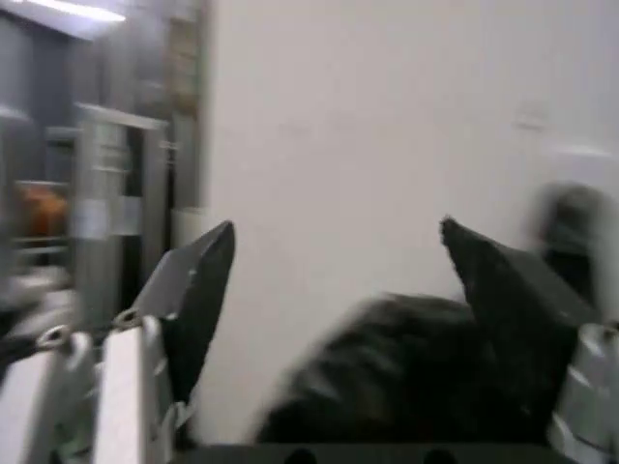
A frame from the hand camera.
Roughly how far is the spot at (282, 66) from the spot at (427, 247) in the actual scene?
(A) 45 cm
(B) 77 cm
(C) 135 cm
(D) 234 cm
(A) 45 cm
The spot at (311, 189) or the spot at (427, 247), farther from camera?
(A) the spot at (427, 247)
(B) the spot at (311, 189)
(B) the spot at (311, 189)
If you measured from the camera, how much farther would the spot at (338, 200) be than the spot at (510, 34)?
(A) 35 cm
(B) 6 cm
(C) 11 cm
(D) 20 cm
(D) 20 cm
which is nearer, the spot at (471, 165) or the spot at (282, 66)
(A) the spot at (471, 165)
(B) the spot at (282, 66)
(A) the spot at (471, 165)
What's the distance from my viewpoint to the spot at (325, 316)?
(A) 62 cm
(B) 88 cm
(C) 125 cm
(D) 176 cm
(A) 62 cm
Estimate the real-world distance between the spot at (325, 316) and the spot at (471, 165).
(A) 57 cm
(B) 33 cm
(B) 33 cm
